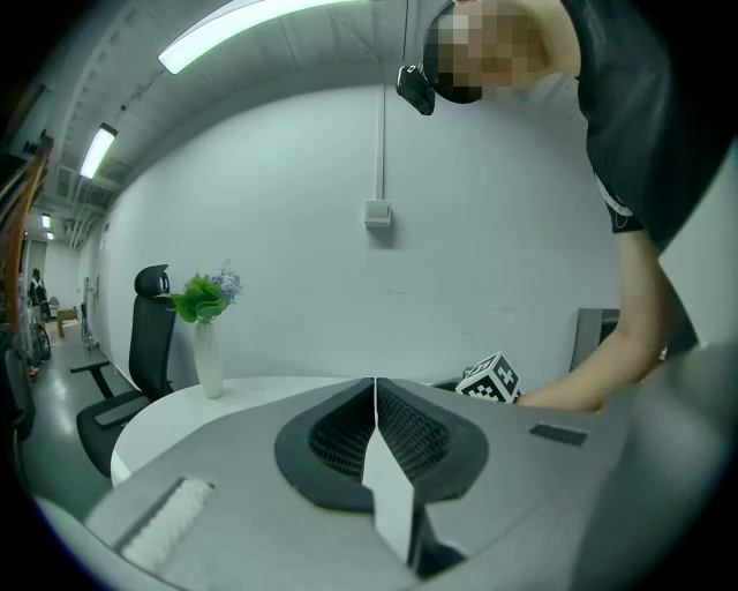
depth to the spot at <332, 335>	60.6 centimetres
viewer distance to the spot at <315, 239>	60.8 centimetres
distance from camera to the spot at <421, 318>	58.6 centimetres
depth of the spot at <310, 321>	61.1 centimetres
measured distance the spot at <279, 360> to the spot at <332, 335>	25.4 centimetres
